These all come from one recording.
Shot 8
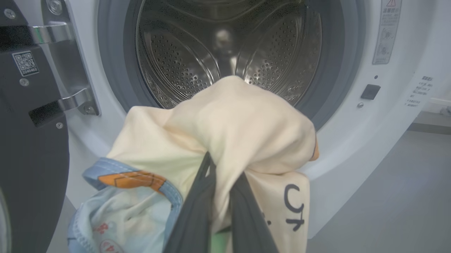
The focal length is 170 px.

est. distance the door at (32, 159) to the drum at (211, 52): 46cm
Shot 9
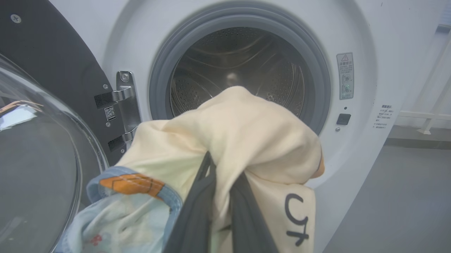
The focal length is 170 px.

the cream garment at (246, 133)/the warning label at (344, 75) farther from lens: the warning label
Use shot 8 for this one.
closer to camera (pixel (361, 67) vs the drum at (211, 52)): pixel (361, 67)
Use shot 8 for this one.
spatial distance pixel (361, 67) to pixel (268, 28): 34cm
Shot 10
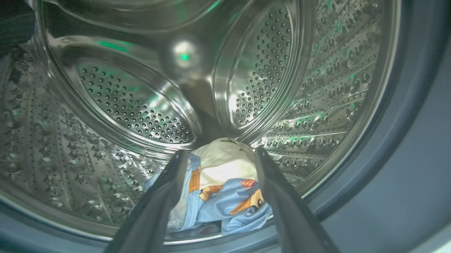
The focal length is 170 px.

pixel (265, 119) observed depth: 39cm
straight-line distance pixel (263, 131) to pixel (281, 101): 8cm
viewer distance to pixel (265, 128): 39cm
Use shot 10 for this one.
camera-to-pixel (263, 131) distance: 39cm
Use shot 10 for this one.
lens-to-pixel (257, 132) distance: 40cm
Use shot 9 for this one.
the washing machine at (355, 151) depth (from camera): 33cm
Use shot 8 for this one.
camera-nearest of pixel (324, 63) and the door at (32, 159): the door at (32, 159)
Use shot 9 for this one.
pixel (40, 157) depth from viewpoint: 19cm
